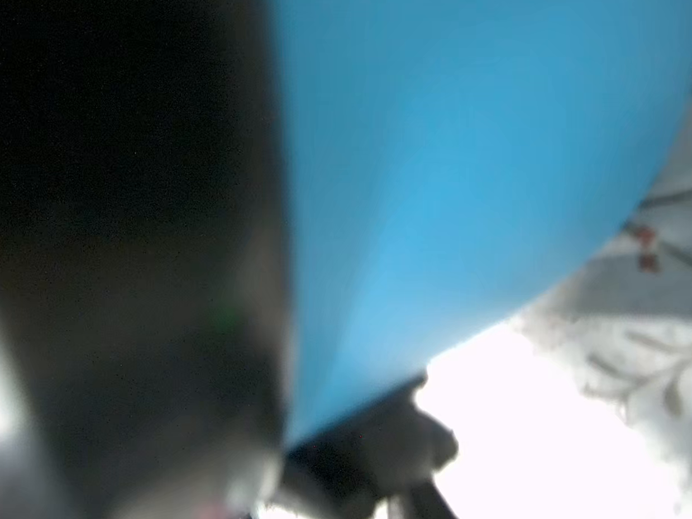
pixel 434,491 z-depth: 7.7 cm
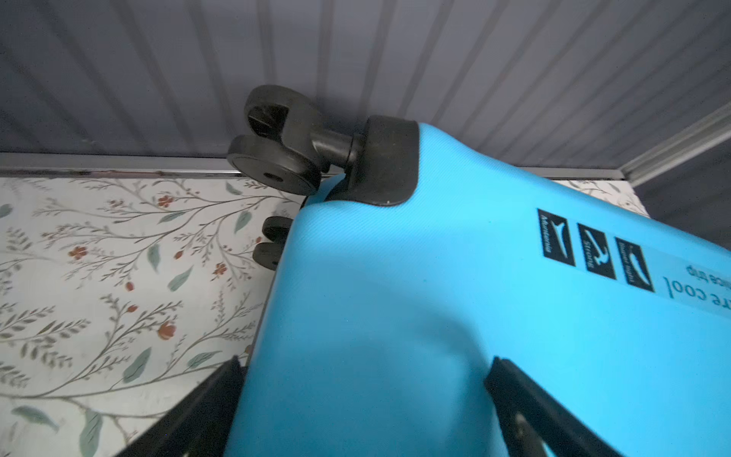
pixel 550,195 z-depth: 14.5 cm
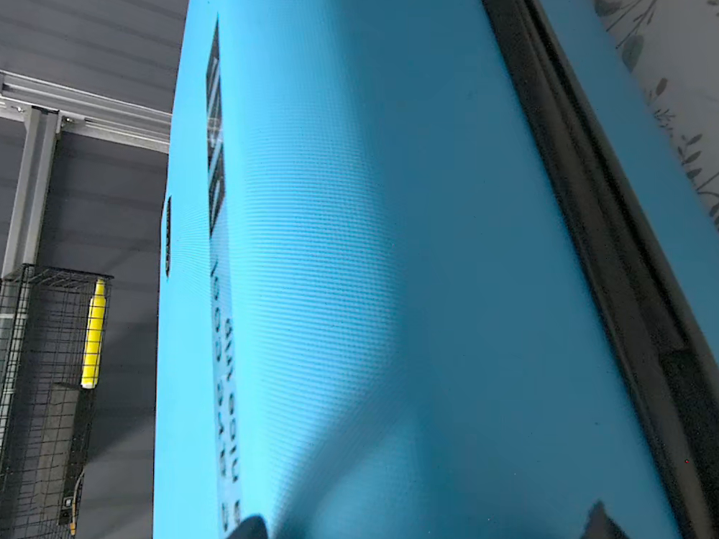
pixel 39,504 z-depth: 68.8 cm
